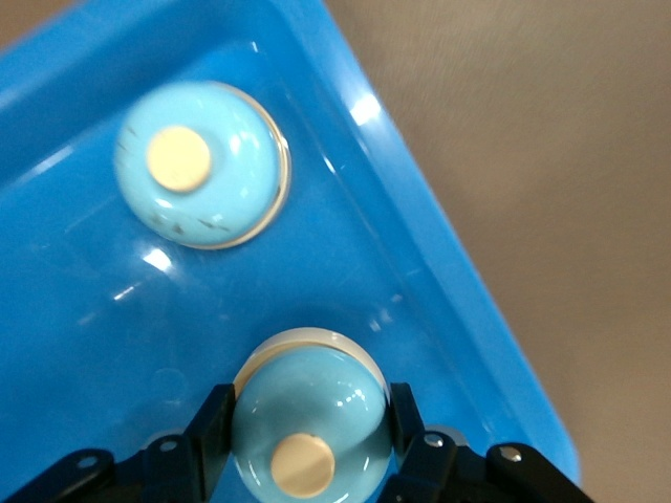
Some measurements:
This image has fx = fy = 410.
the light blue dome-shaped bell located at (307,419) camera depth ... 12 centimeters.
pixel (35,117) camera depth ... 15 centimeters.
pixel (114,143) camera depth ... 17 centimeters.
